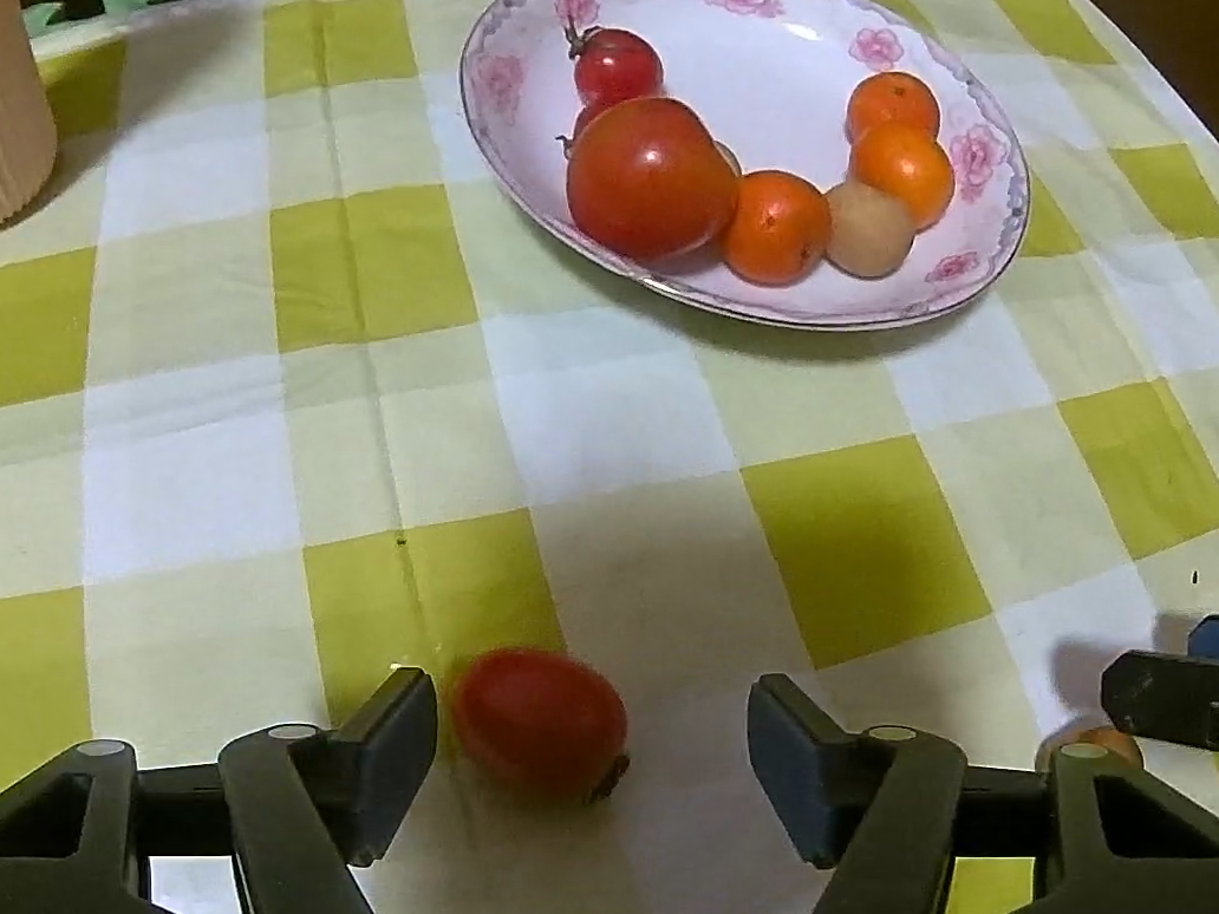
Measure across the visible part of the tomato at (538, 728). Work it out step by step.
Actual size ≈ 3.1 cm
Edge pixels: (538, 647), (538, 800)
Size in pixels = 800 - 647 = 153 px
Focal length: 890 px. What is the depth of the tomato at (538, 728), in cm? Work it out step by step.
Distance = focal length × actual size / size in pixels = 890 × 3.1 / 153 = 18.0 cm
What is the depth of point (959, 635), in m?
0.213
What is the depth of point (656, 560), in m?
0.212
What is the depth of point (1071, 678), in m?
0.210
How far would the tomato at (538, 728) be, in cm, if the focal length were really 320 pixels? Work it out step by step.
Distance = focal length × actual size / size in pixels = 320 × 3.1 / 153 = 6.5 cm
